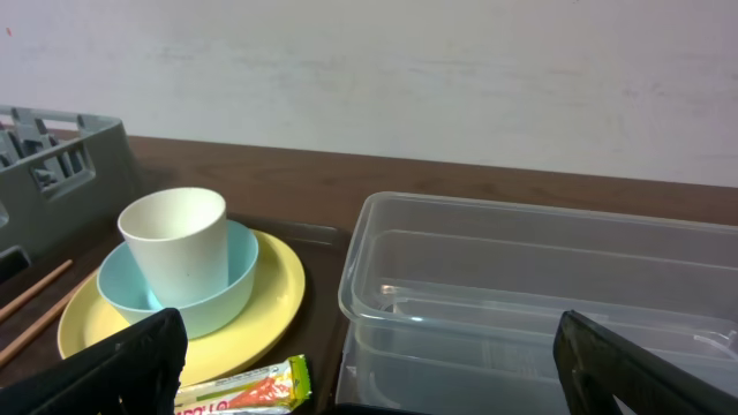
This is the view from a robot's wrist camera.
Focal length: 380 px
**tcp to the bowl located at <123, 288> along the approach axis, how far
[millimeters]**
161 millimeters

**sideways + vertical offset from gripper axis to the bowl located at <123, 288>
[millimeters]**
188 millimeters to the left and 106 millimeters down

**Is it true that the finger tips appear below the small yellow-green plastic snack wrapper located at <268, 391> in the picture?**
no

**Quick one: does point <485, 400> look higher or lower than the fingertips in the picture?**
lower

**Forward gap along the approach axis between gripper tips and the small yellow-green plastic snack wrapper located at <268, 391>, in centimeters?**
9.6 centimeters

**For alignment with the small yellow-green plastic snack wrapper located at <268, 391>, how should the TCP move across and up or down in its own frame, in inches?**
2.5 inches to the left and 5.4 inches down

